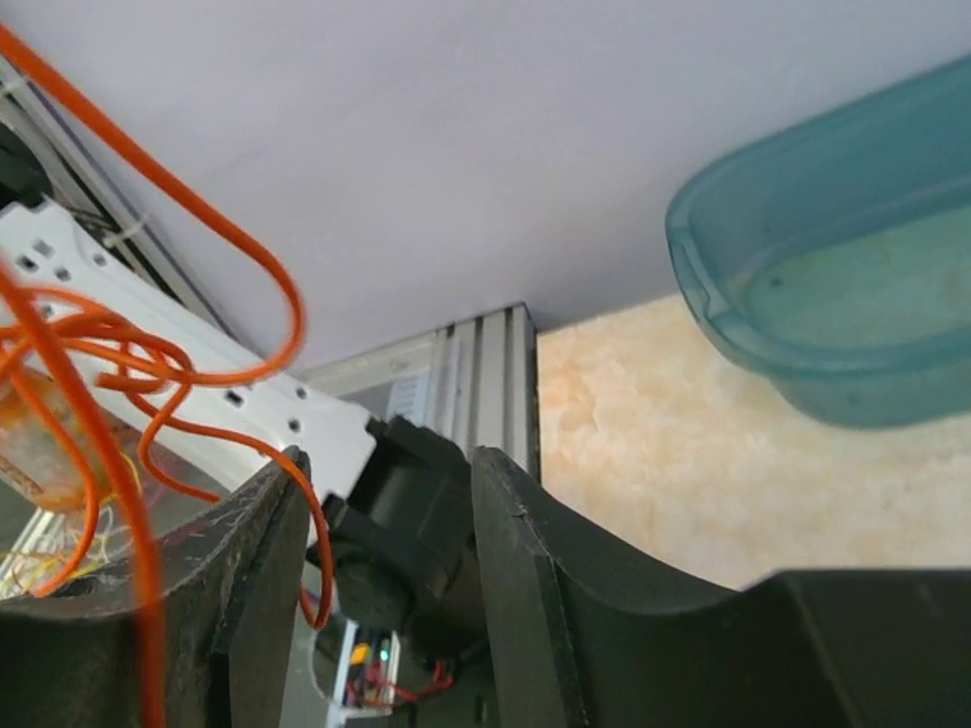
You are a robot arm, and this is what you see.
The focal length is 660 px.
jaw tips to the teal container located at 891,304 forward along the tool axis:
8.9 inches
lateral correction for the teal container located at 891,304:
right
